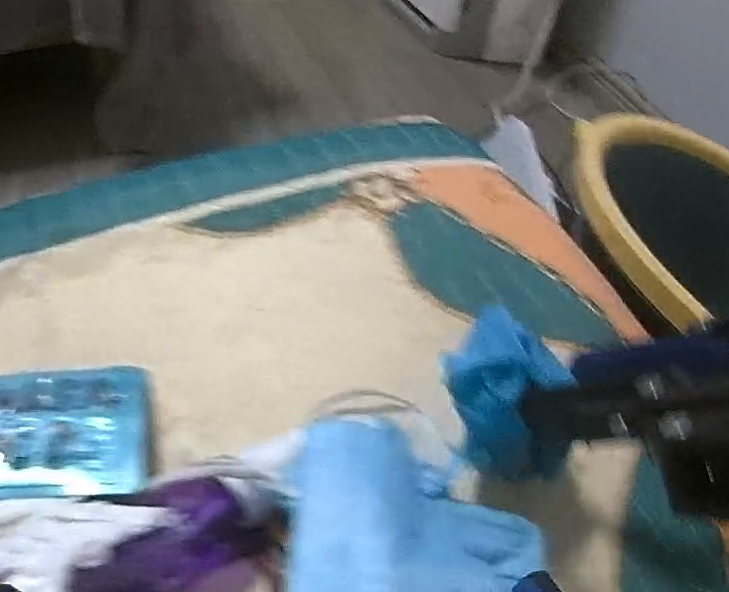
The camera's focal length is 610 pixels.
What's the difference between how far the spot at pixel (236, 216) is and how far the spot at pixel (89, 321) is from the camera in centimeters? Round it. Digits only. 5
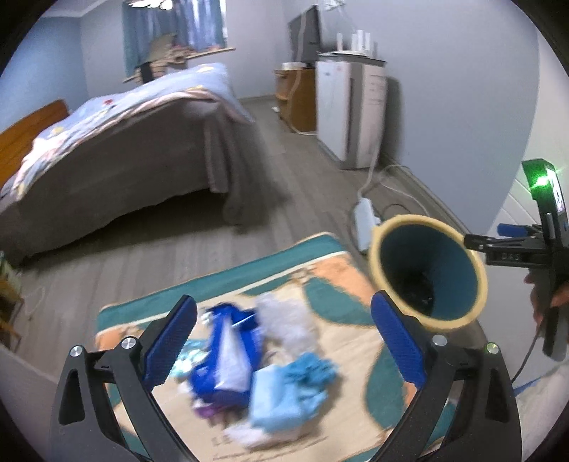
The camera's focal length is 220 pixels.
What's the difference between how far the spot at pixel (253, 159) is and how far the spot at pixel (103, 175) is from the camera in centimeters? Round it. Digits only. 62
